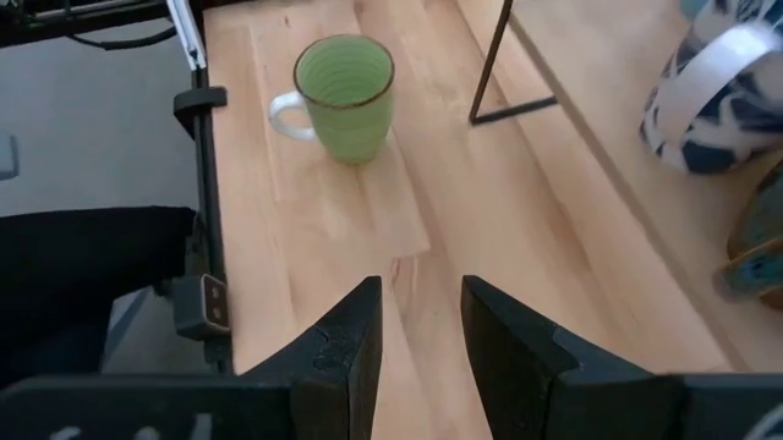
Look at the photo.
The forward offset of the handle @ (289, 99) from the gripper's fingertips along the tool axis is 28 cm.
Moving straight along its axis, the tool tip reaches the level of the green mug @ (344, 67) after 31 cm.
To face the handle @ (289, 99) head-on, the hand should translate 10 cm left and 3 cm up.
